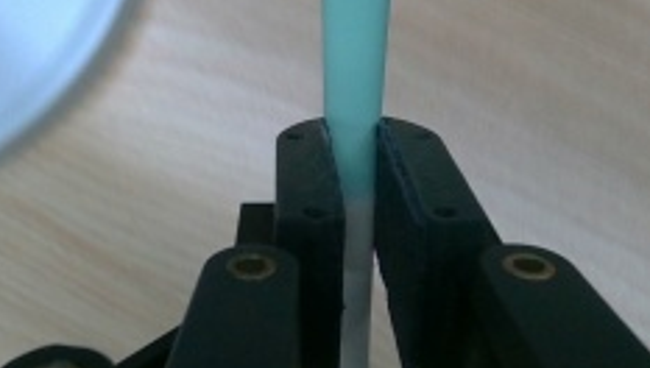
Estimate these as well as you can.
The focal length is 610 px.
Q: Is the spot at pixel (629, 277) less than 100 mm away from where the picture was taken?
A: no
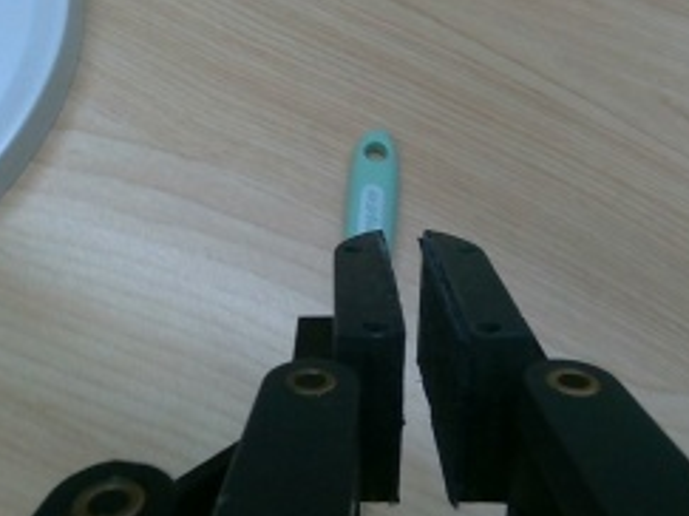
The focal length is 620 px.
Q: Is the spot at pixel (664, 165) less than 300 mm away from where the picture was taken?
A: yes
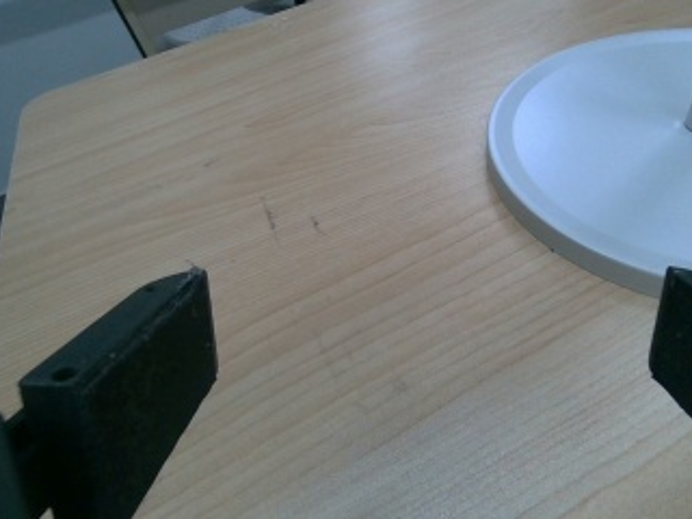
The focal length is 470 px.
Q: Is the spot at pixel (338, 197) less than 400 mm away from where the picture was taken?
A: yes
